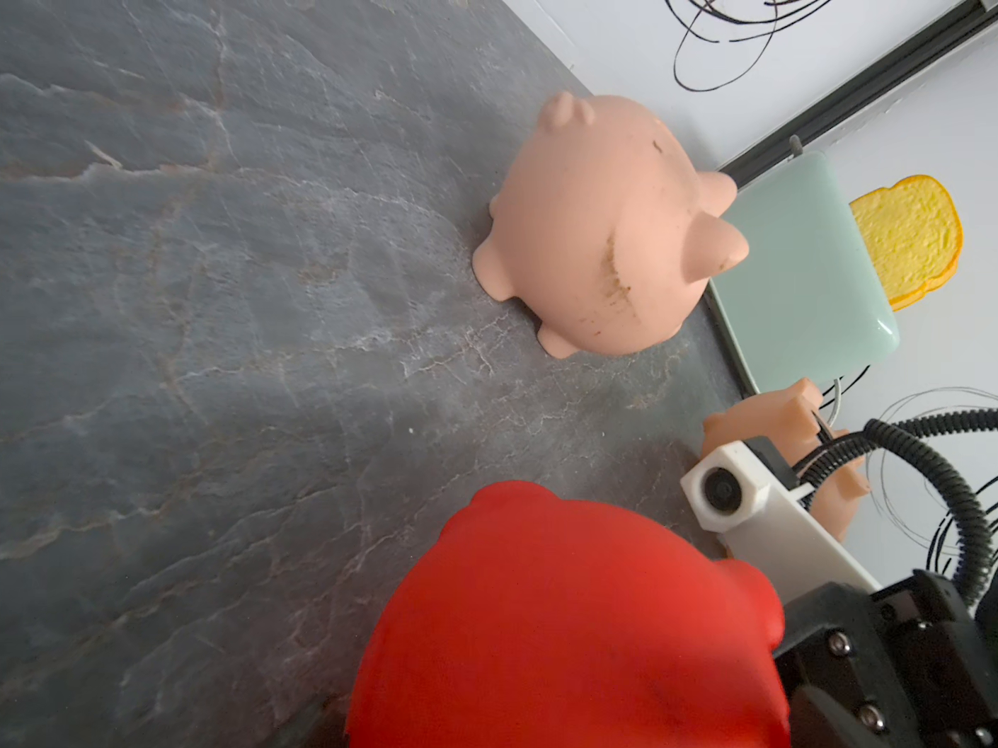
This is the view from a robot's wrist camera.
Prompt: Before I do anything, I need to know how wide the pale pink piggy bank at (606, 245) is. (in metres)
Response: 0.10 metres or so.

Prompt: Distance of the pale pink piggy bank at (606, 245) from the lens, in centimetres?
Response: 20 centimetres, roughly.

